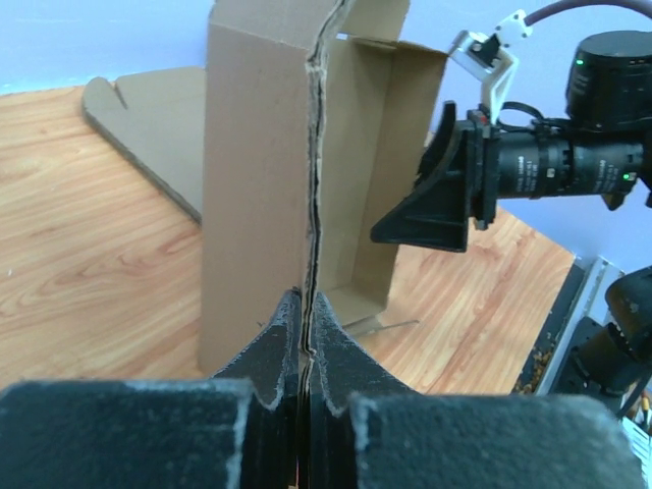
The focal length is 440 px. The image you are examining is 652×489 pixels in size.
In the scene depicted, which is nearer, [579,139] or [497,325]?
[579,139]

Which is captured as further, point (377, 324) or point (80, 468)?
point (377, 324)

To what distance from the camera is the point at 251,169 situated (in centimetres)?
20.4

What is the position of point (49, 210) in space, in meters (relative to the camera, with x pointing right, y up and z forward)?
(-0.288, 0.036, 0.443)

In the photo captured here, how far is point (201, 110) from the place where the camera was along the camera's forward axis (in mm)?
670

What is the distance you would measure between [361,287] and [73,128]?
42.3 cm

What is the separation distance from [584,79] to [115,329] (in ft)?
1.35

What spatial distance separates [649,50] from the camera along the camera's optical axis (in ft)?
0.96

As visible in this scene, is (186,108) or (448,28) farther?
(448,28)

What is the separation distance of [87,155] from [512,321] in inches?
22.45

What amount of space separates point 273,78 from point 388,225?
21.9cm

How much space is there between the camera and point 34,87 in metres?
0.60

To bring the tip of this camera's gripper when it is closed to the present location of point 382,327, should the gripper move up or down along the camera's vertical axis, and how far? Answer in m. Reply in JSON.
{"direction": "down", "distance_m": 0.071}

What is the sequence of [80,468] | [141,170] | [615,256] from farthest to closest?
[615,256] → [141,170] → [80,468]

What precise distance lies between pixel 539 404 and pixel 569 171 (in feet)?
1.18

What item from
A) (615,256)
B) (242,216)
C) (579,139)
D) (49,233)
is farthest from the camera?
(615,256)

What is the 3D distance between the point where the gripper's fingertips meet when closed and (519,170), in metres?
0.26

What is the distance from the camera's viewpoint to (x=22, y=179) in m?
0.46

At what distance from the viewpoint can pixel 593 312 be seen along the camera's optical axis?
639 millimetres

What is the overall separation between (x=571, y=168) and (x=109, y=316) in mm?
399

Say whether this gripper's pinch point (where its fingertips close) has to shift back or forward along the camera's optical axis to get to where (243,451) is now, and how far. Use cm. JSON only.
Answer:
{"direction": "back", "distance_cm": 11.7}

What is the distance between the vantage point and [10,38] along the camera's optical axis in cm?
54.3

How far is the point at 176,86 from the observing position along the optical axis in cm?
69.2

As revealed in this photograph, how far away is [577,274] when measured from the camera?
0.71m

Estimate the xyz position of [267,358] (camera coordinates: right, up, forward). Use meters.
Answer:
(-0.012, -0.023, 0.087)

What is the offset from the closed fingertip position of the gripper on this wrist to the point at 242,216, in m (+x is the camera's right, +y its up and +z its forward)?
(-0.035, 0.033, 0.073)

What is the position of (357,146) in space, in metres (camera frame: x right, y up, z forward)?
(0.026, 0.084, 0.380)
